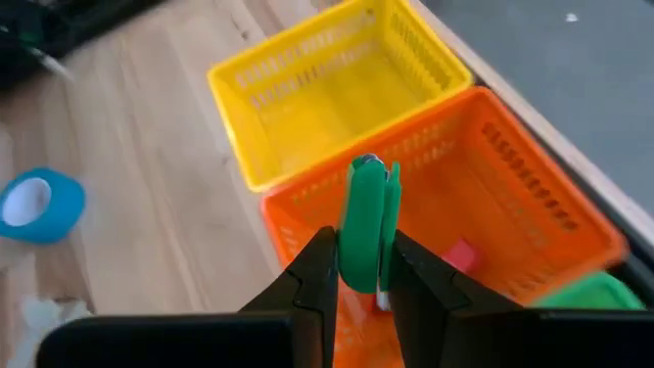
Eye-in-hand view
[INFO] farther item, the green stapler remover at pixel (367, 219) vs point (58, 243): point (58, 243)
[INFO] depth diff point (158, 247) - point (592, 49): -81.3 centimetres
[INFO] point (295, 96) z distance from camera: 28.3 centimetres
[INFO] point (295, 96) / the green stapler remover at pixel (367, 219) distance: 21.6 centimetres
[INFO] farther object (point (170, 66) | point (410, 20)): point (170, 66)
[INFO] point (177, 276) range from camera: 24.6 centimetres
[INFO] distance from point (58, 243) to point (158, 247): 9.7 centimetres
